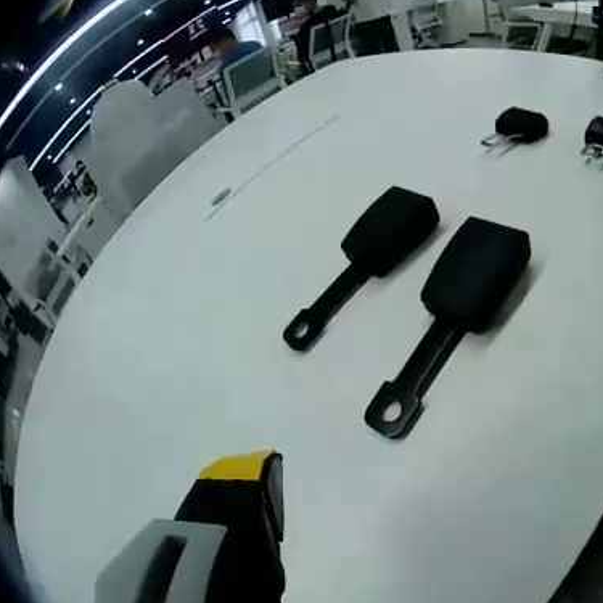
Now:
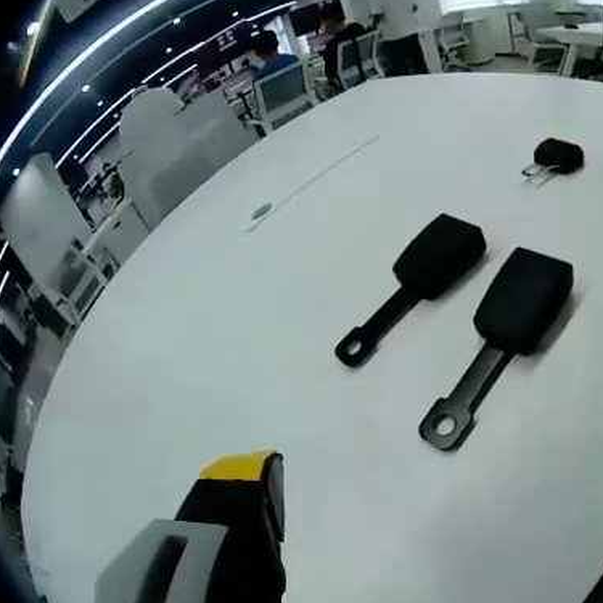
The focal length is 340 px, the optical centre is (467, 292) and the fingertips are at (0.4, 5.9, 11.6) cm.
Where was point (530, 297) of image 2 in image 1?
[483, 270]
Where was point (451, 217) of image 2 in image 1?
[402, 189]
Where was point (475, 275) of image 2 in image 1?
[427, 249]
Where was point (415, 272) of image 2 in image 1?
[365, 248]
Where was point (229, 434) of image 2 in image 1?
[194, 428]
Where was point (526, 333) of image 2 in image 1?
[479, 309]
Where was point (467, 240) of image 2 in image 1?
[418, 212]
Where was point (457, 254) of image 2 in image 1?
[408, 227]
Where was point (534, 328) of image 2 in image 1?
[488, 303]
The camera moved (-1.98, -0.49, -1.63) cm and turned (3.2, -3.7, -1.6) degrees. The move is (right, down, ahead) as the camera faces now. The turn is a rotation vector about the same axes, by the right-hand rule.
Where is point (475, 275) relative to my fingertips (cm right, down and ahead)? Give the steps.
Same point in image 1: (427, 249)
Lens distortion: small
With the camera's turn undone = (427, 249) rotated by (-3.2, 3.7, 1.6) degrees = (450, 268)
Shift in x = 450 - 475 = -25 px
Pixels from centre = 450 - 467 = -17 px
Depth = (focal length * move right - pixels from centre * move ahead) / shift = (340 * (-1.98) - (-17) * (-1.63)) / (-25) = (-673.2 - 27.71) / (-25) = -700.91 / (-25) = 28.0 cm
Right of the camera = (x - centre x) * depth / focal length = (475 - 467) * 28.0 / 340 = 0.7 cm
Down from the camera = (y - centre y) * depth / focal length = (275 - 292) * 28.0 / 340 = -1.4 cm
From the fingertips = (right, down, depth) - fingertips = (0.7, -1.4, 28.0) - (0.4, 5.9, 11.6) = (0.3, -7.3, 16.4) cm
Is that point where the fingertips would close? no
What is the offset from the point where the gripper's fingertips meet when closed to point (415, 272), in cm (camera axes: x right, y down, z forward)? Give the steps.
Same point in image 1: (365, 248)
Lens distortion: too large to triangulate
Depth by eye: about 26.7 cm
Right of the camera = (x - centre x) * depth / focal length = (415 - 467) * 26.7 / 340 = -4.1 cm
Down from the camera = (y - centre y) * depth / focal length = (272 - 292) * 26.7 / 340 = -1.6 cm
From the fingertips = (right, down, depth) - fingertips = (-4.1, -1.6, 26.7) - (0.4, 5.9, 11.6) = (-4.5, -7.5, 15.1) cm
Is that point where the fingertips would close? no
